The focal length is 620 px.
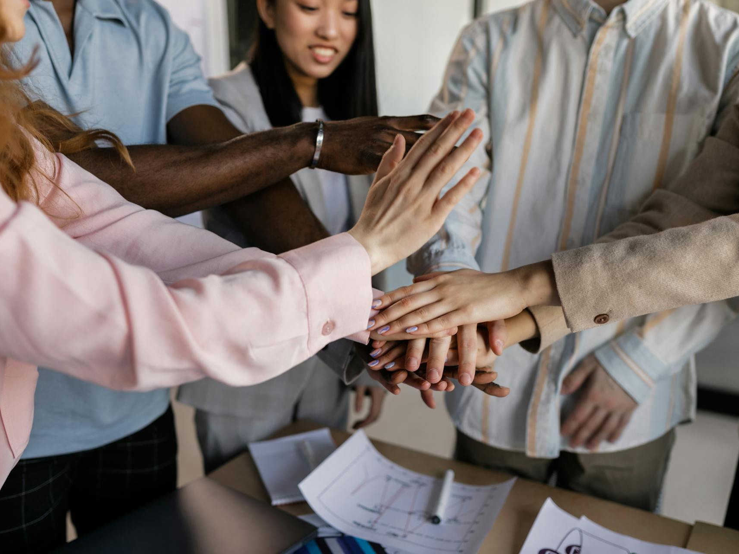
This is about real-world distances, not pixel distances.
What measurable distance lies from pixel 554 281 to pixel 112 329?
26.0 inches

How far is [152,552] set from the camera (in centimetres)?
95

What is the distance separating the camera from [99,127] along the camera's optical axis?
3.44ft

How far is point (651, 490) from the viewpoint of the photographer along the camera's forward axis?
134 cm

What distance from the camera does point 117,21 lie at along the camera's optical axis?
1.14 metres

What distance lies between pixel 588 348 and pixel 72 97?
105 cm

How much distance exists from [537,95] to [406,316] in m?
0.59

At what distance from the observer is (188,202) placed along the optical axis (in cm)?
102

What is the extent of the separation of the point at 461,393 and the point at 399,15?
216 centimetres

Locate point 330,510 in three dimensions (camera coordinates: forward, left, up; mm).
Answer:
(1043, 66, -391)

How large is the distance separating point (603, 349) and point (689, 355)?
17 centimetres

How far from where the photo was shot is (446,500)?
42.3 inches

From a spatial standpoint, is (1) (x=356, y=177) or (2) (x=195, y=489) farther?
(1) (x=356, y=177)

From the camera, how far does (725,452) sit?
2.89m

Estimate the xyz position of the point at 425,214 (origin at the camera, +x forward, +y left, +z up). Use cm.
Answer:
(74, -7, 7)

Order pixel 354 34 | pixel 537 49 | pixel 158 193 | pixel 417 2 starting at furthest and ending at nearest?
1. pixel 417 2
2. pixel 354 34
3. pixel 537 49
4. pixel 158 193

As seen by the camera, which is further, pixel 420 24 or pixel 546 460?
pixel 420 24

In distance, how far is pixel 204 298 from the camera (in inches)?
22.9

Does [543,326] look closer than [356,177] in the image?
Yes

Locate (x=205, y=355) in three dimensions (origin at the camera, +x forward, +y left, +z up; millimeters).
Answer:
(571, 151, -72)

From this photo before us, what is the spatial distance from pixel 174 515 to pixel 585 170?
971 mm

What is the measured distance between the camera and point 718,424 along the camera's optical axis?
310 centimetres

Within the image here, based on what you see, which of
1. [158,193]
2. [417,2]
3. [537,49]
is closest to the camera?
[158,193]
